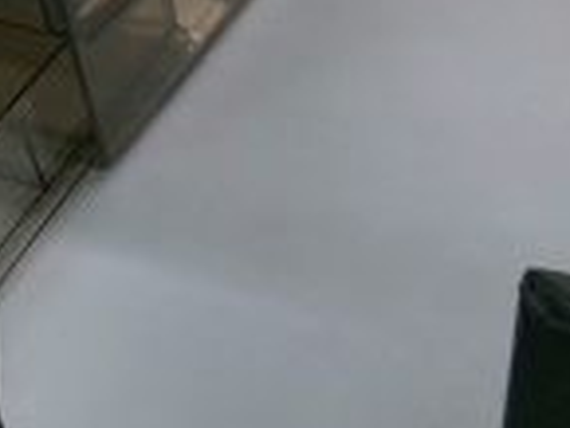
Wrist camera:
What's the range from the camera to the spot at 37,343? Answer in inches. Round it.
7 inches

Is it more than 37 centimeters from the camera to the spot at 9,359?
no

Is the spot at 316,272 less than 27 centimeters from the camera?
yes

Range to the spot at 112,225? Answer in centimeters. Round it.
20 centimeters

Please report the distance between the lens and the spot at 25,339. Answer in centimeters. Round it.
17 centimeters

